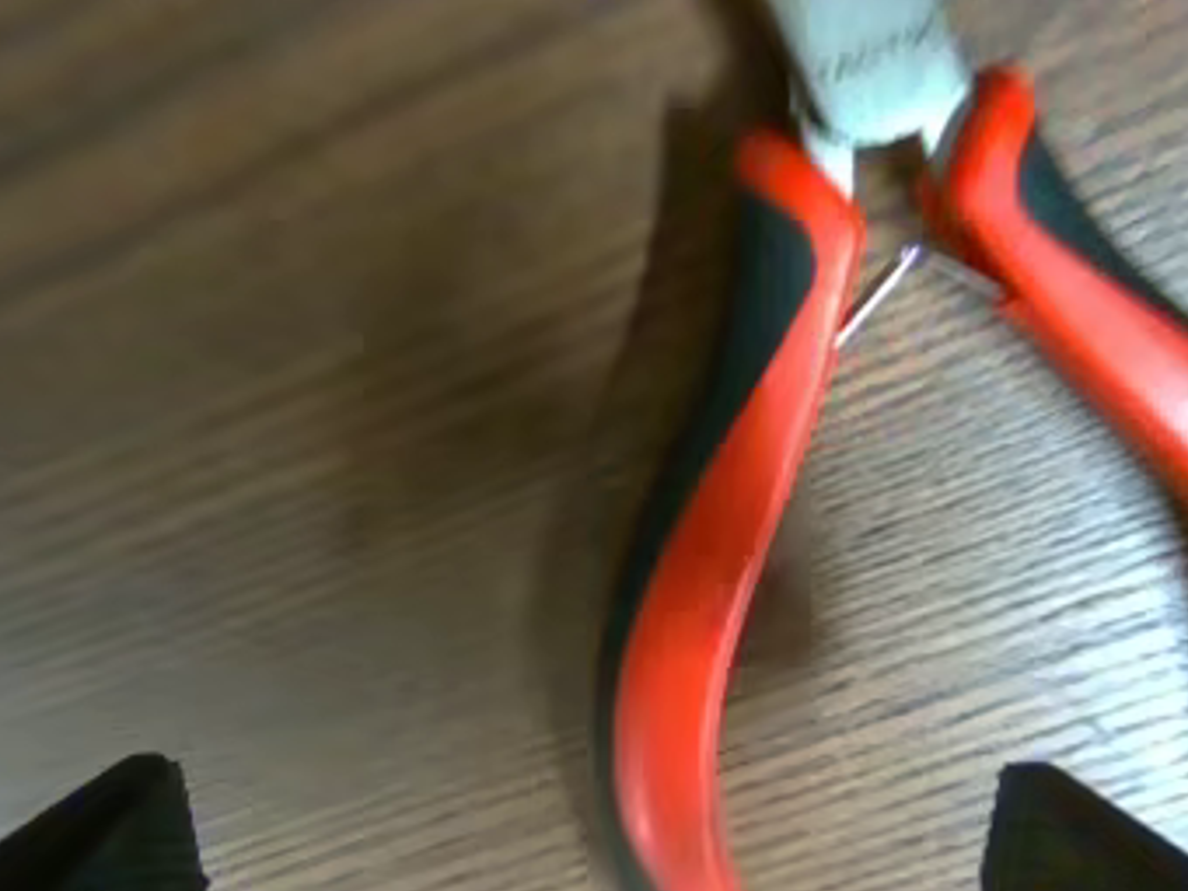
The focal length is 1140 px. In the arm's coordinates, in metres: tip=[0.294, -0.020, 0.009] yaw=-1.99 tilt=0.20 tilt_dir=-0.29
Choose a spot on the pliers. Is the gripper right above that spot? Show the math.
Pliers: at (892, 89)
Spot straight below the gripper: (581, 700)
Gap right in the picture ~ 0.026 m
Gap up in the picture ~ 0.060 m
Picture right, in the arm's axes = (cos(yaw), sin(yaw)) = (cos(-1.99), sin(-1.99)) = (-0.407, -0.913)
Picture up, in the arm's axes = (-sin(yaw), cos(yaw)) = (0.913, -0.407)
Move = gap right * picture right + gap up * picture up = 0.026 * (-0.407, -0.913) + 0.060 * (0.913, -0.407) = (0.044, -0.048) m
New position = tip + move = (0.294, -0.020) + (0.044, -0.048) = (0.338, -0.068) m
Distance to move = sqrt(0.044**2 + (-0.048)**2) = 0.065 m
Lined up (within 0.02 m)? 0.065 >= 0.02, so no
